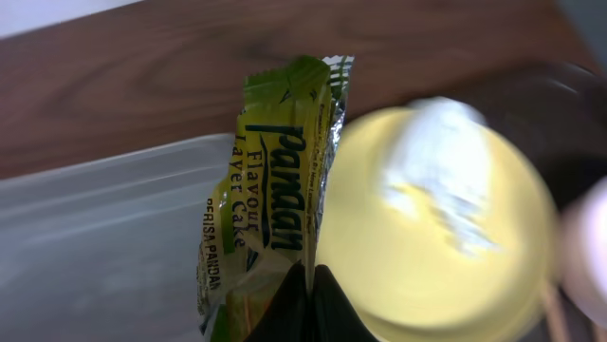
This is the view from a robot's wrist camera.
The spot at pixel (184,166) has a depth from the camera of 27.0 centimetres.
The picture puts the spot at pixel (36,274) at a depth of 24.5 centimetres.
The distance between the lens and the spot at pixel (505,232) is 24.4 centimetres.
